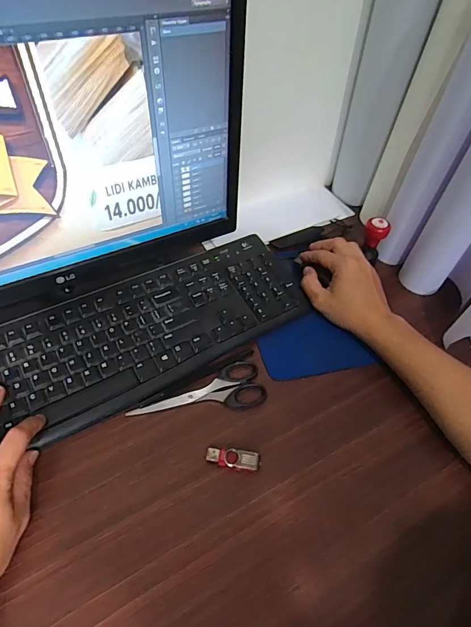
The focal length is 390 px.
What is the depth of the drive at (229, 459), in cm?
39.3
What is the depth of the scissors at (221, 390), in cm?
43.5
